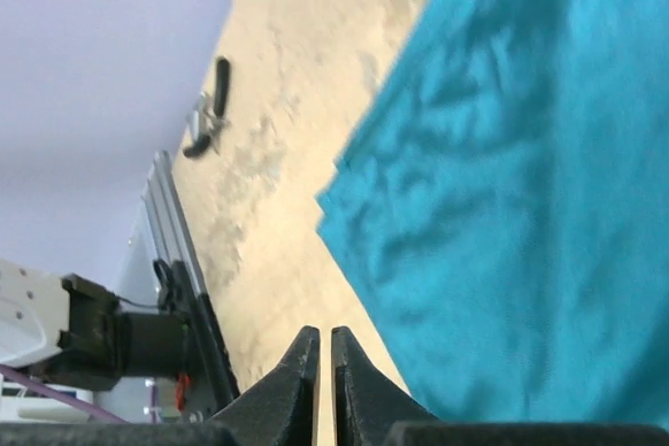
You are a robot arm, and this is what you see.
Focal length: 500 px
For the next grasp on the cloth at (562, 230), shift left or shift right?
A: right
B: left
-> A
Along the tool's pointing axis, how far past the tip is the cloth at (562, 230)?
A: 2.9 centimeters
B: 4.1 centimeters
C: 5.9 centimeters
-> C
